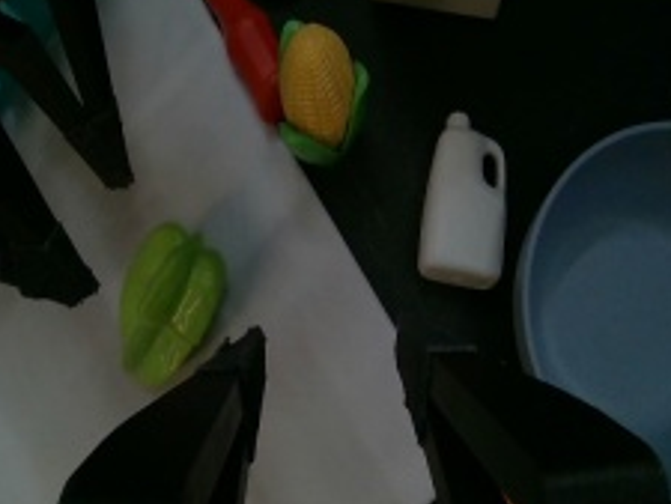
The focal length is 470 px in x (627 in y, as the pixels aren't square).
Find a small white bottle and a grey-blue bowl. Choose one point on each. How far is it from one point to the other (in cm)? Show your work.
Small white bottle: at (457, 204), depth ≈ 23.2 cm
Grey-blue bowl: at (618, 269), depth ≈ 23.3 cm
Offset in the image plane ≈ 8.5 cm
Depth offset = 23.3 - 23.2 = 0.1 cm
Distance = √(offset in the image plane² + depth offset²) = √(8.5² + 0.1²) = 8.5 cm
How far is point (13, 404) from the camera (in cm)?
28.0
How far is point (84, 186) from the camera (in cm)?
29.0
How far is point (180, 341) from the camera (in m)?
0.241
